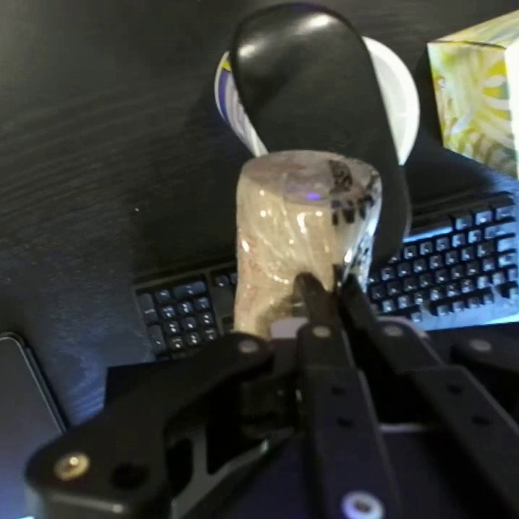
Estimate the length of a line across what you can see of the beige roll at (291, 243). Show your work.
Physical size ≈ 4.5 cm
Edge pixels: (237, 243), (371, 245)
Size in the image = sqrt((371 - 237)^2 + (245 - 243)^2) = 134 px
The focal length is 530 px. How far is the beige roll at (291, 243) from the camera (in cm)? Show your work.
Distance = focal length * physical size / size in the image = 530 * 4.5 / 134 = 17.8 cm
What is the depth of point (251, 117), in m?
0.28
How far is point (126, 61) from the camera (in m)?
0.49
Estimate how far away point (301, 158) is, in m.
0.18
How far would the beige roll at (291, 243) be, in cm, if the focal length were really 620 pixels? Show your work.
Distance = focal length * physical size / size in the image = 620 * 4.5 / 134 = 20.8 cm
